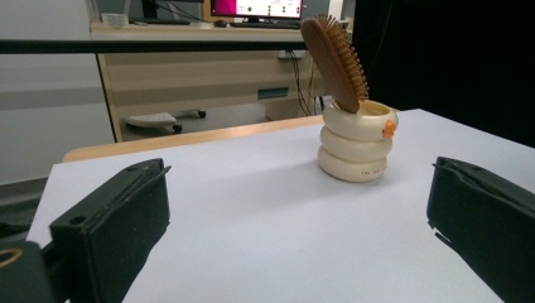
(1) What's the actual width across the wooden hairbrush located at (333,53)? Round it. Use a full sentence.
Solution: The wooden hairbrush located at (333,53) is roughly 2 inches across.
(2) Along whichever side is longest, how long is the wooden hairbrush located at (333,53)? Round it. Use a full sentence.
Solution: The span of the wooden hairbrush located at (333,53) along its longest direction is 4 inches.
